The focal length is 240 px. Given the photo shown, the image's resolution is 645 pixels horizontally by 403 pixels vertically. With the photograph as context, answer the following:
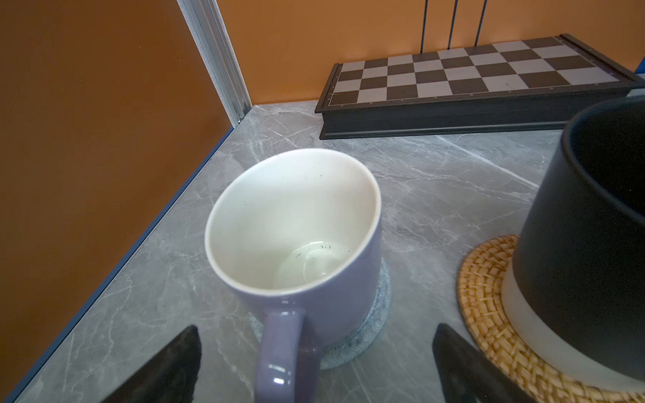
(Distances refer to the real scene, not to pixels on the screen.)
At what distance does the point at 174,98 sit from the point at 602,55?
54.2 cm

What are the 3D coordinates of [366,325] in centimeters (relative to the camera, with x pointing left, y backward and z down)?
(-2.8, -15.7, 7.6)

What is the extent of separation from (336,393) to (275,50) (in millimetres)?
457

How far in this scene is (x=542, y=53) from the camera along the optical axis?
301 mm

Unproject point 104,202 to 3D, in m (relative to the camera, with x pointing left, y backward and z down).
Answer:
(0.258, -0.279, 0.002)

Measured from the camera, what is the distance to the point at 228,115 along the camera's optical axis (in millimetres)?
481

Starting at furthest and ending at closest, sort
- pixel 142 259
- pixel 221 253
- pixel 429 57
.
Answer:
pixel 429 57, pixel 142 259, pixel 221 253

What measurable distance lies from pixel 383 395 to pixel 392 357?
19mm

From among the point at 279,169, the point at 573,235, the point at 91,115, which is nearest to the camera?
the point at 573,235

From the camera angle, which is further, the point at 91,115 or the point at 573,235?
the point at 91,115

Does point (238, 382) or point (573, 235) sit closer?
point (573, 235)

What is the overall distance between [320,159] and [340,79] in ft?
0.867

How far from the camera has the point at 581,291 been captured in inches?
3.69

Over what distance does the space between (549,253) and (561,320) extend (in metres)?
0.031

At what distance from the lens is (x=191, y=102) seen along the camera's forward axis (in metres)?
0.396

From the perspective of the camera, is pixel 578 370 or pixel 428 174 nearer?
pixel 578 370

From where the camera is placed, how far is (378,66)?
1.210ft

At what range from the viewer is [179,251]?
0.776 ft

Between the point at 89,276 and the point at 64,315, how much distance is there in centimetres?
3.9

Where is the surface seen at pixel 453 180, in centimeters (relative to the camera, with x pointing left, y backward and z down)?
(-12.9, -23.8, -1.9)

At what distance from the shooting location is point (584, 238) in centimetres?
8.5

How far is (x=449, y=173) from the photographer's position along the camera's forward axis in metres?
0.246

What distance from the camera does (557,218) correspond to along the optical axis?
0.096 m
